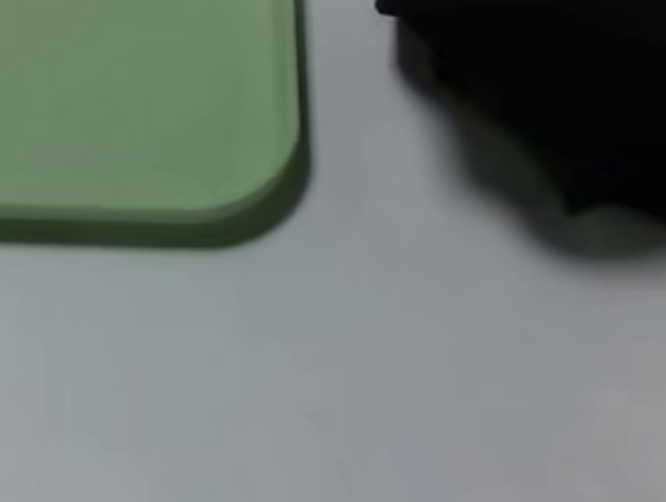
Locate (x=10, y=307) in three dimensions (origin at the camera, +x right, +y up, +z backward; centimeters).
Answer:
(-8.7, -1.5, -38.2)

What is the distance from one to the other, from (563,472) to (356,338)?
63 mm

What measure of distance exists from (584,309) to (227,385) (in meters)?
0.10

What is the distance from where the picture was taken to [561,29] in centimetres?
40.4

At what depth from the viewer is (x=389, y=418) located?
0.38m

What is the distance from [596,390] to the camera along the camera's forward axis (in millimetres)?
395

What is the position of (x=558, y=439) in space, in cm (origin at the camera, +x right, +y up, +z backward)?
(5.9, -4.9, -38.6)

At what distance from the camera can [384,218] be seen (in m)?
0.41

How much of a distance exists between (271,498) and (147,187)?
98mm

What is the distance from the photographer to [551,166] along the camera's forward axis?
423 mm

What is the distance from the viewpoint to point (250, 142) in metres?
0.42

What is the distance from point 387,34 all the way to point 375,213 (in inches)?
2.64

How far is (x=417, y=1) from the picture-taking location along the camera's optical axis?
39.0cm

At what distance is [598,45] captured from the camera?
40.7 cm

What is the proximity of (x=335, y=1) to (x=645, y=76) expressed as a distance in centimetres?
10.0

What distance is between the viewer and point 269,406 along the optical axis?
1.241ft

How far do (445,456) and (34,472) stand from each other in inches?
4.20

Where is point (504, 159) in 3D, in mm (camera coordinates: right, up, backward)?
(50, 27, -431)
